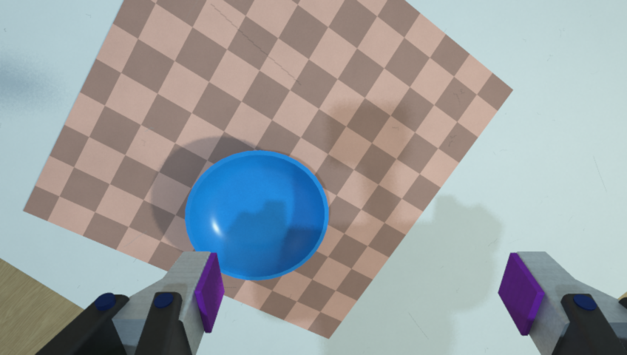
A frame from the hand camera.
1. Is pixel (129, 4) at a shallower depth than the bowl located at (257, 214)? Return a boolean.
true
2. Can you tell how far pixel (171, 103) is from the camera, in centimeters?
23.3 cm
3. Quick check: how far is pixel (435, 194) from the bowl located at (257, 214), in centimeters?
14.2 cm
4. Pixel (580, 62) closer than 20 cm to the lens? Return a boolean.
false
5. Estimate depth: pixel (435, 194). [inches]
11.2 in
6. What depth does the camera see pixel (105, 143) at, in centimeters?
23.5 cm
